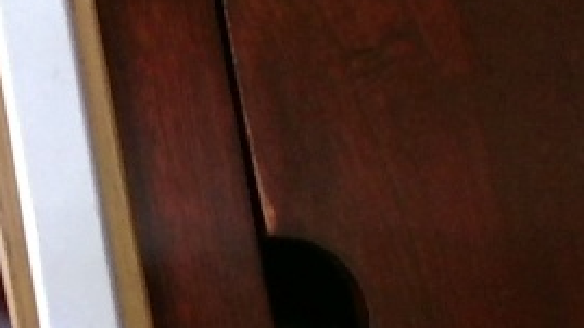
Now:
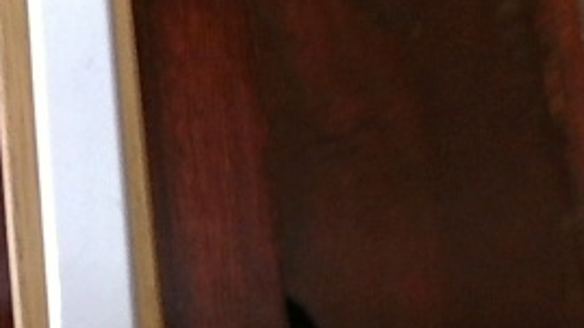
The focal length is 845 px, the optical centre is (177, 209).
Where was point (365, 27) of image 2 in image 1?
out of view
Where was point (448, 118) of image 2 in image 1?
[493, 18]
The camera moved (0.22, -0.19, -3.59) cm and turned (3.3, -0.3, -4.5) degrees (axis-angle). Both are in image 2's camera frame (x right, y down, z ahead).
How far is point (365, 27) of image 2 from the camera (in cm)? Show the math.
Match in image 1: out of view, so can't triangulate
Estimated depth ≈ 23.2 cm
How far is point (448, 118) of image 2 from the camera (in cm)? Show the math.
Match in image 1: (493, 18)
Lens distortion: small
With the camera's turn undone = (493, 18) rotated by (-3.3, 0.3, 4.5) degrees = (507, 93)
Parallax in x = 507 - 448 = 59 px
Pixels from centre = 507 - 177 = 330 px
Depth = (focal length · move right - pixels from centre · move ahead) / parallax = (845 · 0.22 - 330 · (-3.59)) / 59 = (185.9 - (-1184.7)) / 59 = 1370.6 / 59 = 23.2 cm
